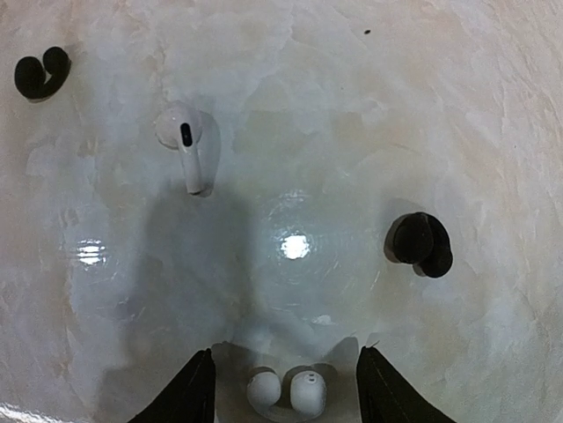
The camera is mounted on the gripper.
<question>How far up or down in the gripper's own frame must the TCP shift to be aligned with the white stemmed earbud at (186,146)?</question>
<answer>Move the gripper 6.7cm up.</answer>
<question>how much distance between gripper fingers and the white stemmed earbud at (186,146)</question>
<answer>The gap is 8.0cm.</answer>
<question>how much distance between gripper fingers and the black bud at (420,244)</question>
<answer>The gap is 6.2cm.</answer>
